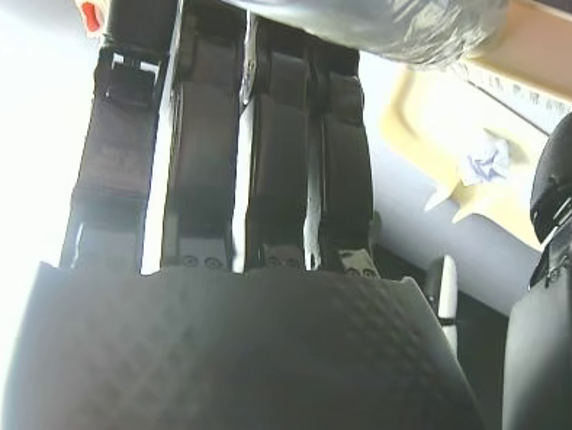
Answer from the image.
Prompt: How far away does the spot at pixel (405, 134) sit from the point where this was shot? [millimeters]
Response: about 303 mm

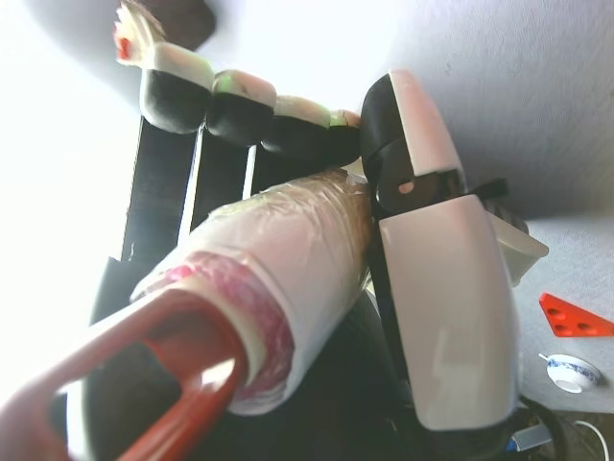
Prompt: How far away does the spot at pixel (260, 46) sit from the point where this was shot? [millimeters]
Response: about 239 mm

